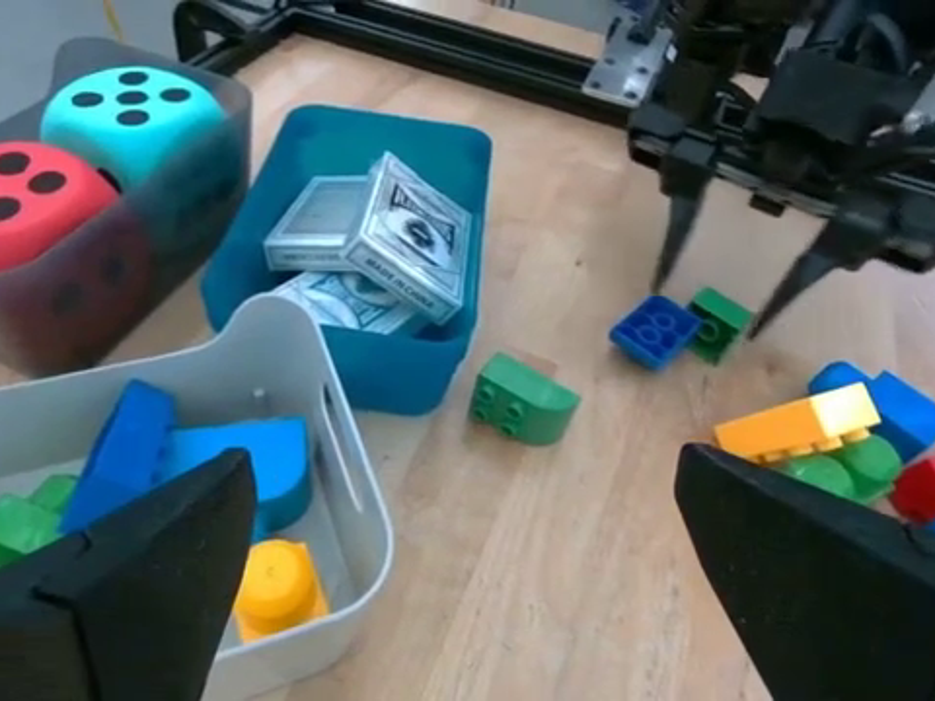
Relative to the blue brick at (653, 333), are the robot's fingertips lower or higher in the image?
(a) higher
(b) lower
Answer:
b
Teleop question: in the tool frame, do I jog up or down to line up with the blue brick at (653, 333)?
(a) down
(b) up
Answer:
a
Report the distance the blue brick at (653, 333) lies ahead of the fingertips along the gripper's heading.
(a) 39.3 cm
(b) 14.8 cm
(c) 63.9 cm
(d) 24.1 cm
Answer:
d
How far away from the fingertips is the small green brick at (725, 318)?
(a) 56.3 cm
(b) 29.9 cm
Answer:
b
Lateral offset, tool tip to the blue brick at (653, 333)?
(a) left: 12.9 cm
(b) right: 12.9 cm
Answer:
b
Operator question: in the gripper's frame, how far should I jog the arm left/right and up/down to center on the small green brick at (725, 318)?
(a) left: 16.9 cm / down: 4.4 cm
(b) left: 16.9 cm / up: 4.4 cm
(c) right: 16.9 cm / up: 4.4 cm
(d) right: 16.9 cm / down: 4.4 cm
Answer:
d
